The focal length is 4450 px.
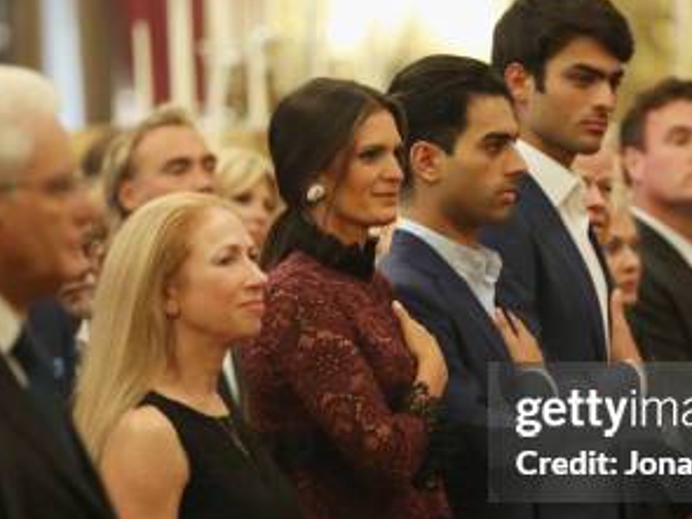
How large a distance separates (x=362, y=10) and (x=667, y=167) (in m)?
3.77

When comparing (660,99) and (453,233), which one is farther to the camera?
(660,99)

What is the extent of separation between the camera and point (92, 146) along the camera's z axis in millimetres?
10794

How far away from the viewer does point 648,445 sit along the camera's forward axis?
8.64 m

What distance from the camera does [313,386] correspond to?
734cm

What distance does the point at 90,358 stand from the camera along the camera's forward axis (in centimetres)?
679

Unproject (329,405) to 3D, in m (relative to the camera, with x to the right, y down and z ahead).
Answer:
(-0.03, 0.24, 7.29)

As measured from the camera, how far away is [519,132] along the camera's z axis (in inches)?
330

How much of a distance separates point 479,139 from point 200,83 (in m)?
5.77

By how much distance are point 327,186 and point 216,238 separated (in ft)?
2.70

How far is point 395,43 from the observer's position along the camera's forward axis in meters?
13.4

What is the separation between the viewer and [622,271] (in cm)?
931

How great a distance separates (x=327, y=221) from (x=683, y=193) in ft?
7.17

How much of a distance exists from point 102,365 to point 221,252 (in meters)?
0.26

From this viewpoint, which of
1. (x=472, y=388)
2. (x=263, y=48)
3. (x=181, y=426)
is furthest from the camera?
(x=263, y=48)

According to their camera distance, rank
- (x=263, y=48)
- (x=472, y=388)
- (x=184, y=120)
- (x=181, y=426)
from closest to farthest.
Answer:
(x=181, y=426)
(x=472, y=388)
(x=184, y=120)
(x=263, y=48)

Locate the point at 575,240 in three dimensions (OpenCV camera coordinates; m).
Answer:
(0.44, -0.04, 8.46)

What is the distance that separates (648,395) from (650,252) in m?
0.82

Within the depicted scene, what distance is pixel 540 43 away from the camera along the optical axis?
28.1ft

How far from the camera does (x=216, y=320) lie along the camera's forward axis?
267 inches

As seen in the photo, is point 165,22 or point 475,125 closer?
point 475,125

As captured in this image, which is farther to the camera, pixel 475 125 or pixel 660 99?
pixel 660 99

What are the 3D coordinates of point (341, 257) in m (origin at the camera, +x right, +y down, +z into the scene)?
(-0.01, 0.00, 7.61)
